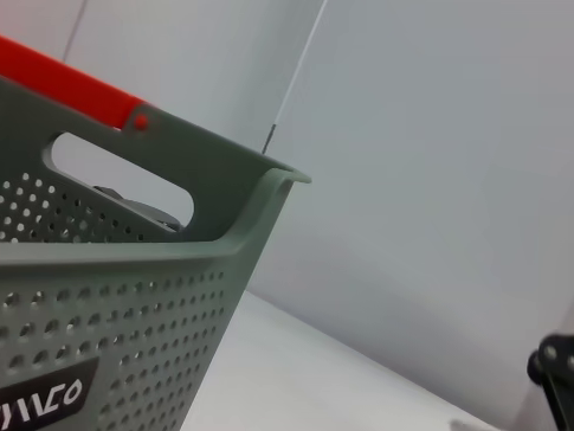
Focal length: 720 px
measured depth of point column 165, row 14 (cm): 62.4
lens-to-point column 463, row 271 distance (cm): 84.2
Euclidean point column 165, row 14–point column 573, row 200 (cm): 48.4
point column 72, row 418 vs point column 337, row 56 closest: point column 72, row 418
